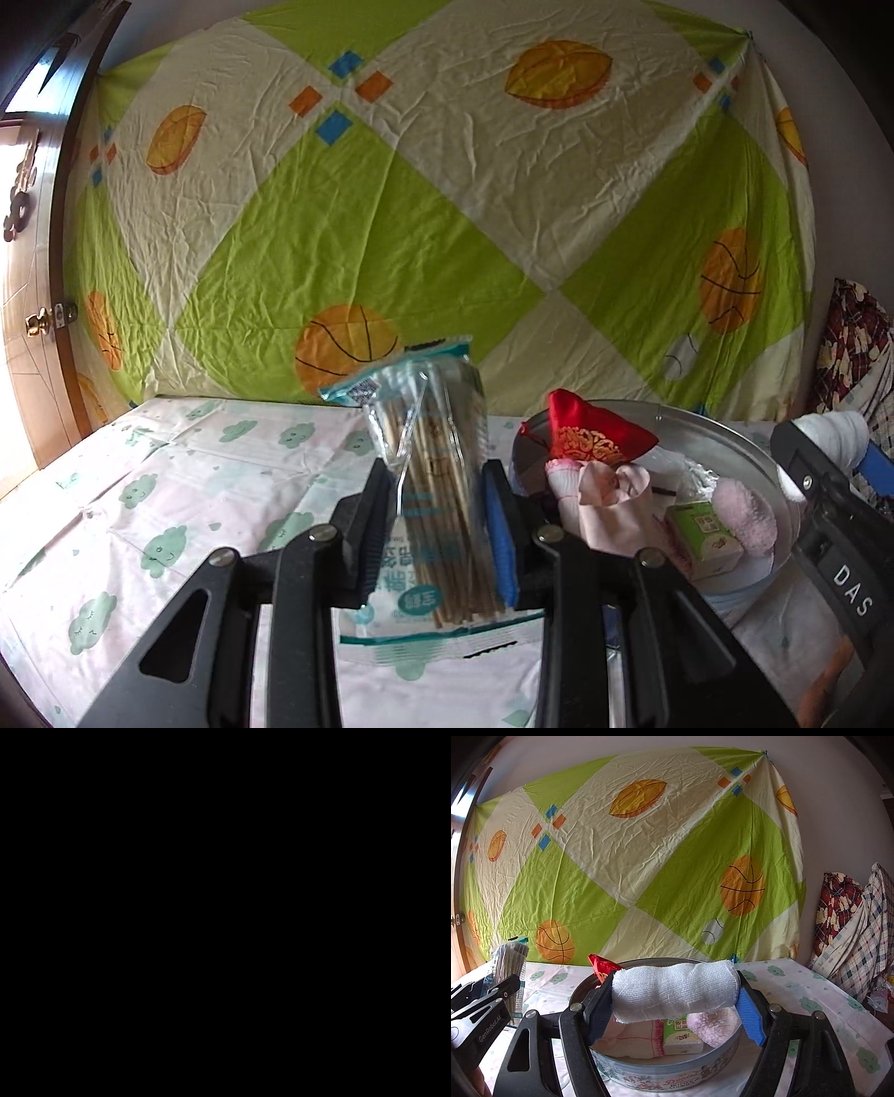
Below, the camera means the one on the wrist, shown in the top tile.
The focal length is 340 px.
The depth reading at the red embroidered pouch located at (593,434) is 213 mm.
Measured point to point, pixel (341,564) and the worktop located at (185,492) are 322 mm apart.
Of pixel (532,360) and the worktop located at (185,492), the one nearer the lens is the worktop located at (185,492).
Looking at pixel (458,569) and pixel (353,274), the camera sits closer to pixel (458,569).
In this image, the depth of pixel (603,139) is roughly 293 mm.
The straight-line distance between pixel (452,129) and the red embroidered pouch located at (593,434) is 343 mm.
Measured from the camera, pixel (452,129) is 307 mm away.
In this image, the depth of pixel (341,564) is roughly 72 mm.
